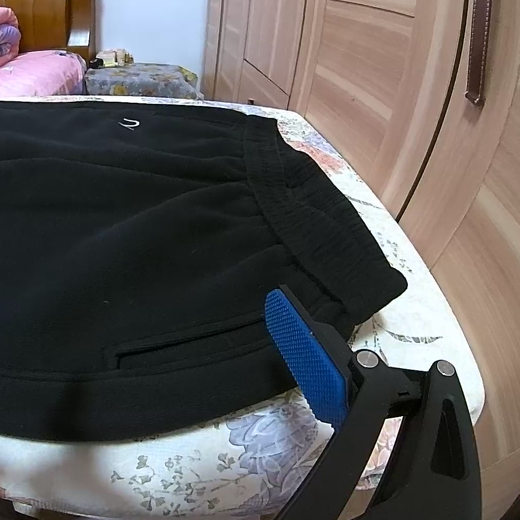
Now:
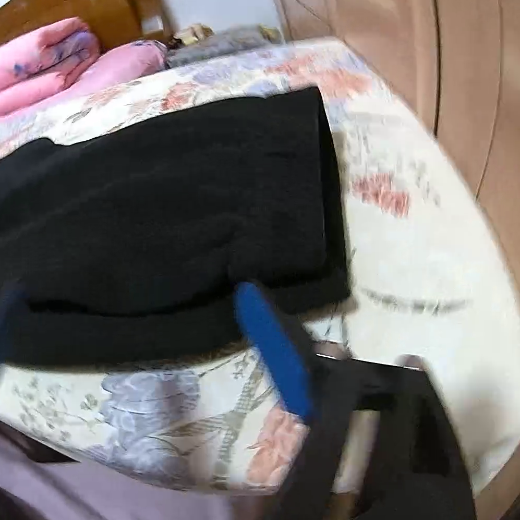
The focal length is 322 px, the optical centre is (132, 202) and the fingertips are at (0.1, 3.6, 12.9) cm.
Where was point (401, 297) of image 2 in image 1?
[406, 335]
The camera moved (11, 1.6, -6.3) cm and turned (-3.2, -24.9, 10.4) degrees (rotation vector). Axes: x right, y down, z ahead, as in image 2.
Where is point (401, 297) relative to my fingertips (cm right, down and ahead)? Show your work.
Same point in image 1: (406, 335)
Lens distortion: too large to triangulate
Estimated depth ≈ 13.3 cm
Right of the camera ≈ 15.8 cm
Down from the camera ≈ 5.6 cm
From the fingertips = (right, down, depth) - fingertips = (15.8, 5.6, 13.3) - (0.1, 3.6, 12.9) = (15.7, 2.0, 0.4) cm
If I closed now, would that point be between the fingertips? no
